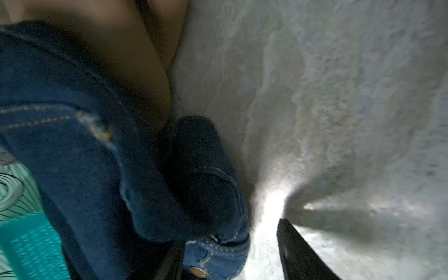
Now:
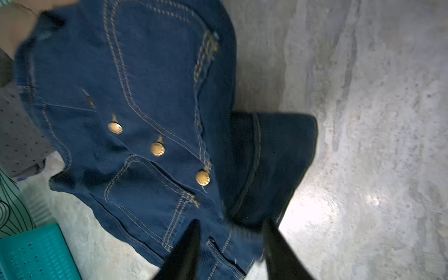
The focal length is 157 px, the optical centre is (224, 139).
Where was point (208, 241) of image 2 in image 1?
out of view
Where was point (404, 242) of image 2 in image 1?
out of view
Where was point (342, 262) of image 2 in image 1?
out of view
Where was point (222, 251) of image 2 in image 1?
out of view
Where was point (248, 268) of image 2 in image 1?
out of view
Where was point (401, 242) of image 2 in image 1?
out of view
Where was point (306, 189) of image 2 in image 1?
out of view
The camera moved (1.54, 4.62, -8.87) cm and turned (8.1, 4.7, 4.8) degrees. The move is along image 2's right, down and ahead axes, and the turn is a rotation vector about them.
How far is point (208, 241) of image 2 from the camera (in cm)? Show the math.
Same point in image 1: out of view, so can't triangulate
Depth ≈ 21.4 cm
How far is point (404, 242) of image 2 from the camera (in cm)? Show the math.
Same point in image 1: out of view, so can't triangulate
Depth ≈ 13.9 cm
